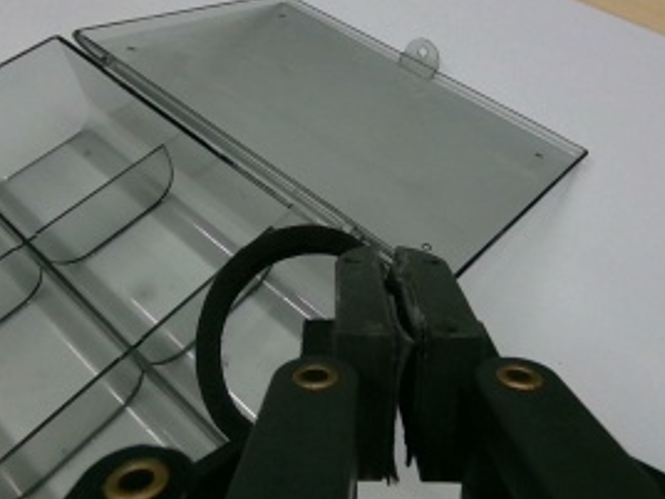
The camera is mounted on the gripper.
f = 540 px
### What is the distance between the camera and point (524, 391)? (in mm)
About 68 mm

### How far does the camera sit from point (16, 316)? (in mm)
About 194 mm

### Less than 94 mm from the camera: is that where point (55, 403) is? (yes/no)
No

### For point (606, 212) and point (40, 440), whose distance to the camera is larger?
Point (606, 212)

### Estimate how far from the lens point (499, 433) is. (in mm)
About 62 mm

### Please report the distance between the lens and point (504, 107). (in mm)
About 251 mm

### Any idea how far point (524, 391) is from point (16, 316)? (in mm)
About 187 mm

